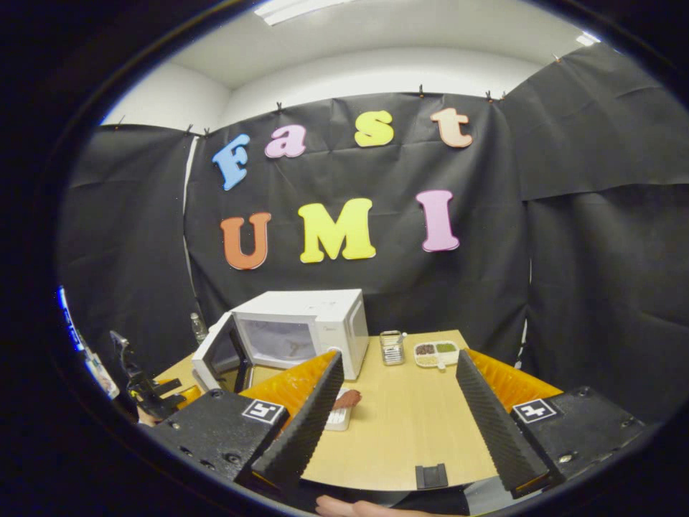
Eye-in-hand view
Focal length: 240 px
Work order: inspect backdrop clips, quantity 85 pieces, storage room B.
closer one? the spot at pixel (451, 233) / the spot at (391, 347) The spot at (391, 347).
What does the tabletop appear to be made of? The tabletop appears to be made of light-coloured wood or a wood-effect laminate.
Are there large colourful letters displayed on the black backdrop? Yes, large colourful letters are displayed on the black backdrop.
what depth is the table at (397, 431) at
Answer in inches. Depth: 14.8in.
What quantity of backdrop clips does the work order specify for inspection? 85 pieces
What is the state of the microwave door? It is open.
